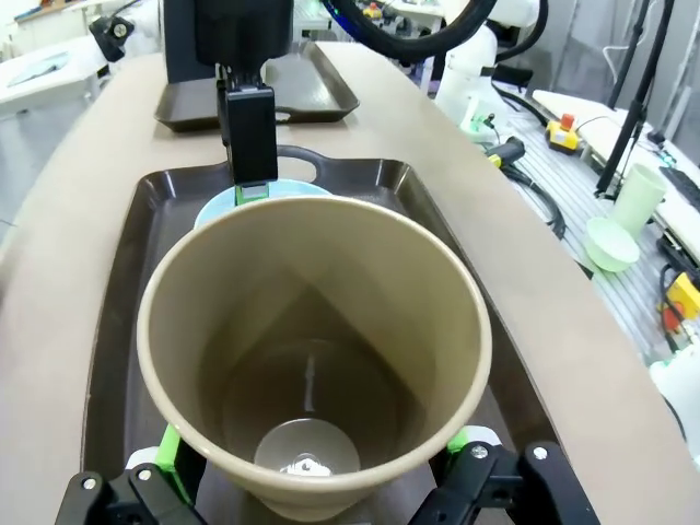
How much distance separates the camera from point (584, 43)?
1) 458.3 cm 2) 262.9 cm
=> 2)
How much distance separates the camera from point (304, 319)?
1) 8.6 cm 2) 4.4 cm 3) 16.6 cm 4) 32.0 cm
=> 3)
How much distance separates the camera from point (251, 14)?
1) 74.7 cm 2) 20.1 cm 3) 10.4 cm 4) 38.7 cm
=> 2)
